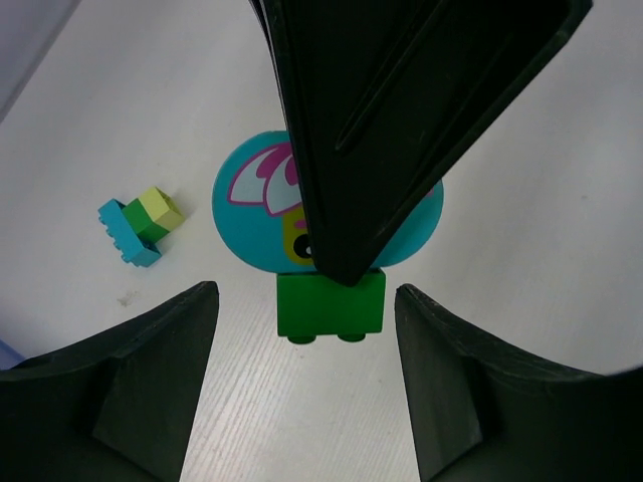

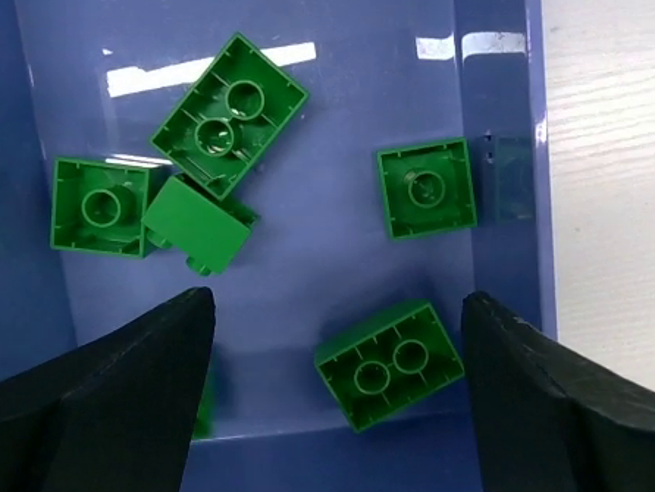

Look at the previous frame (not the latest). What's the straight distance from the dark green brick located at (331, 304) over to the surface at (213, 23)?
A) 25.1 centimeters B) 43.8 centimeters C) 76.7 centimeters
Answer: B
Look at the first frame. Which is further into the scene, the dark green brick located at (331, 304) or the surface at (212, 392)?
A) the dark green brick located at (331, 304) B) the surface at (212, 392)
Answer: B
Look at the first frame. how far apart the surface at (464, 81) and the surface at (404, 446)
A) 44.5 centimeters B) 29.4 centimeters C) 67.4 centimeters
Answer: B
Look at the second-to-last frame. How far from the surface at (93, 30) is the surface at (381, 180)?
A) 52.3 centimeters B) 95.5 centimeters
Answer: A
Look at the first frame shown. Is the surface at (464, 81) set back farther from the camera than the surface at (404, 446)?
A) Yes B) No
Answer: B
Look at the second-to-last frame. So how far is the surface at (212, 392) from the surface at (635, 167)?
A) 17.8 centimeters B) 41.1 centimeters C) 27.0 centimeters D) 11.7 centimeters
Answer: B
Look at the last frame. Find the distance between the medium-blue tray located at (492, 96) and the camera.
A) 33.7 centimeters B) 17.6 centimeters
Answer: B
